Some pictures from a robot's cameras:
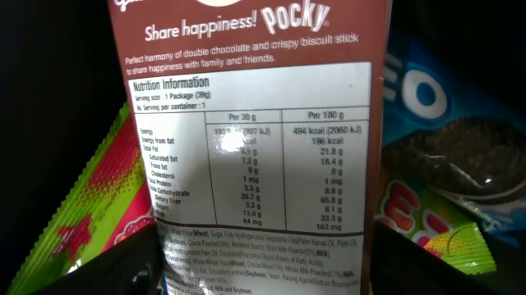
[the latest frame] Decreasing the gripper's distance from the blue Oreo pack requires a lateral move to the right.
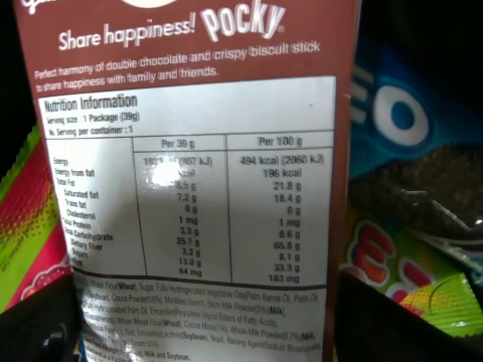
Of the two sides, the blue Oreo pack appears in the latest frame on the right.
